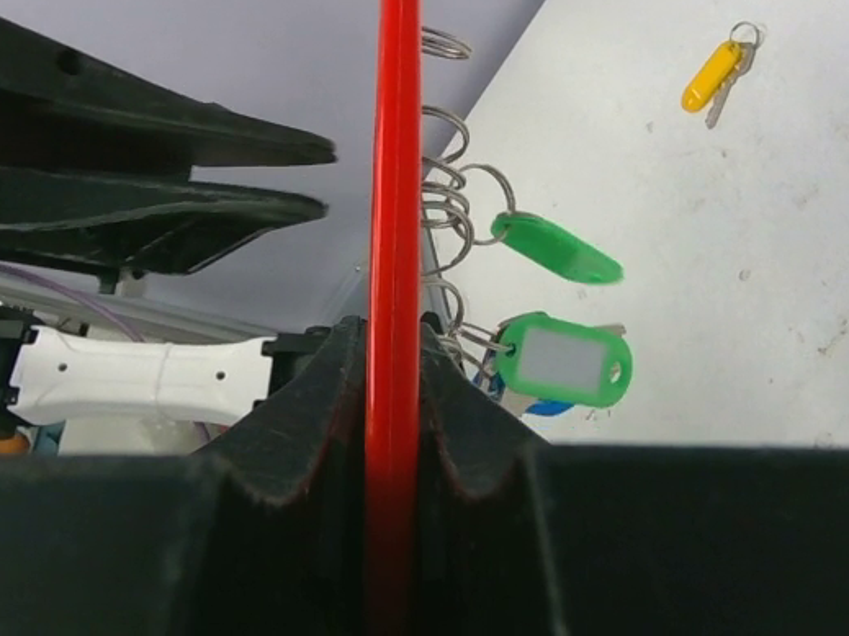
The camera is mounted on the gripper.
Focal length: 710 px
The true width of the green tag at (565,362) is 0.8 in.
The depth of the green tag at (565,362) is 7.2 in.
